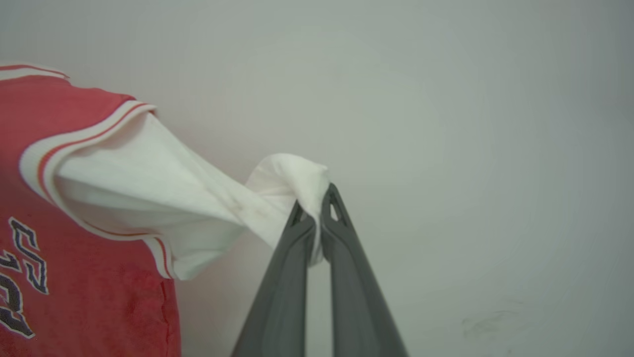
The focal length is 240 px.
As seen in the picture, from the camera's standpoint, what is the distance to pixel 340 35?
10.13 inches

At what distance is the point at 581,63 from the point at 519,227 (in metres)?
0.22

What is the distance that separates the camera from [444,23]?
9.98 inches

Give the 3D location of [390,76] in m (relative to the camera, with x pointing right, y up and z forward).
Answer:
(0.084, 0.111, 0.271)

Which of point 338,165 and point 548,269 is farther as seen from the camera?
point 548,269

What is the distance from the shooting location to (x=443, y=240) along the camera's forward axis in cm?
34.0

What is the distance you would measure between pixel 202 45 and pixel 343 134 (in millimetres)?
183

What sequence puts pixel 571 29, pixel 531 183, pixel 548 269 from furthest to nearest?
1. pixel 548 269
2. pixel 531 183
3. pixel 571 29

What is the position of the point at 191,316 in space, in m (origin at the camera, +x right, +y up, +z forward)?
(-0.197, -0.224, 0.373)

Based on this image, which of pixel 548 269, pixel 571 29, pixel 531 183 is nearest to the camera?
pixel 571 29

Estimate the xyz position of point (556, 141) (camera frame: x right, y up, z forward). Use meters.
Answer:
(0.295, 0.041, 0.282)

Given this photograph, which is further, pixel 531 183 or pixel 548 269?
pixel 548 269

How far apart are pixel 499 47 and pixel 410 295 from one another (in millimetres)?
351

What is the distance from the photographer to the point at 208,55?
0.26 meters

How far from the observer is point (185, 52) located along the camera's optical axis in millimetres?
258

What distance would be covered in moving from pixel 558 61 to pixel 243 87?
13.98 inches

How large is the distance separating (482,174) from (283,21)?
30.3 cm

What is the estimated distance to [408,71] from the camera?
0.886 ft

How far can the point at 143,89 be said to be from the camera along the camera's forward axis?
10.61 inches

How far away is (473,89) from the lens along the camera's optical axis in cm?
27.2

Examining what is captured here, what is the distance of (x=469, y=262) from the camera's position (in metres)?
0.35

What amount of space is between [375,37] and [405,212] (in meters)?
0.22
